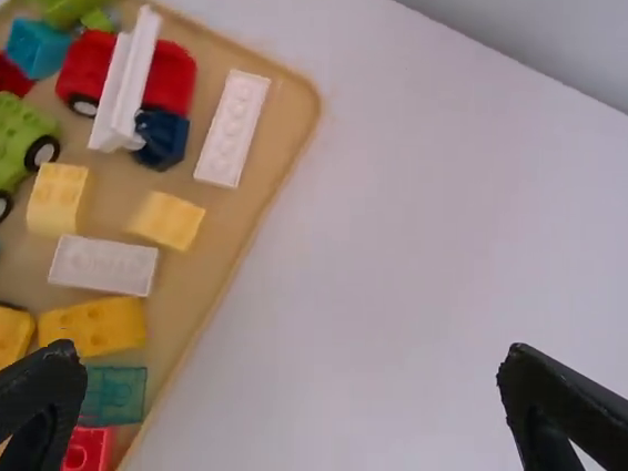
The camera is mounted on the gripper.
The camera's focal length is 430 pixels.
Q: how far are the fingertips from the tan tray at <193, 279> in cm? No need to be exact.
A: That's about 21 cm.
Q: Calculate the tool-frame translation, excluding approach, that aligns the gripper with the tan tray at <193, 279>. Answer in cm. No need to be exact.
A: Aligning the claw with the tan tray at <193, 279> in the gripper's own frame takes 7 cm to the left and 10 cm down.
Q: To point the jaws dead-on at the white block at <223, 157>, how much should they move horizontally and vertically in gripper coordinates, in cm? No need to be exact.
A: It's 5 cm to the left and 3 cm down.
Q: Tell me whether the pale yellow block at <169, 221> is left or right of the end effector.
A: Confirmed: left.
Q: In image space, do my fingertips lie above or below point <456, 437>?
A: The fingertips appear above point <456, 437> in the photo.
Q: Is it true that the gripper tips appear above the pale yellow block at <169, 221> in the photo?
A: No.
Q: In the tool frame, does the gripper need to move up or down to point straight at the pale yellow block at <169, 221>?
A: Move the gripper down.
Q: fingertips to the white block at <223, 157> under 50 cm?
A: yes
